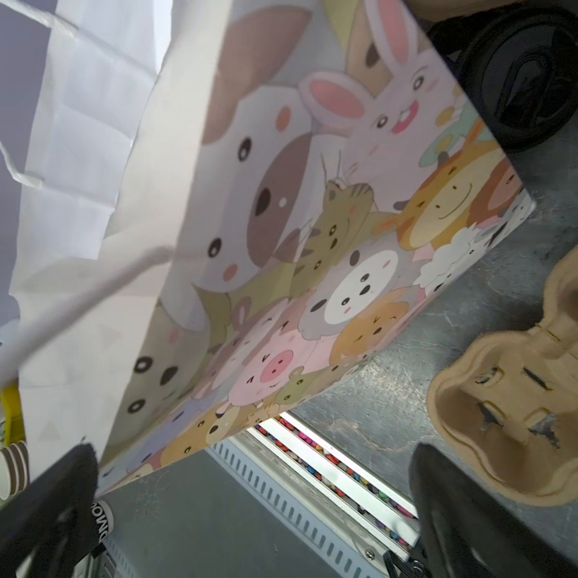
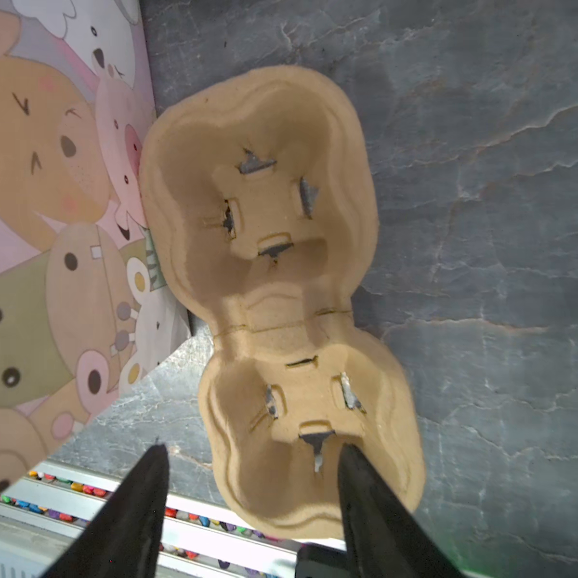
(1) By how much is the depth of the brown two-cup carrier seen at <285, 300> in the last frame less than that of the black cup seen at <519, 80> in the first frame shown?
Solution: 6.5 cm.
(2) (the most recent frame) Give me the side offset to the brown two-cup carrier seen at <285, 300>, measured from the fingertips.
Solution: 1.6 cm right.
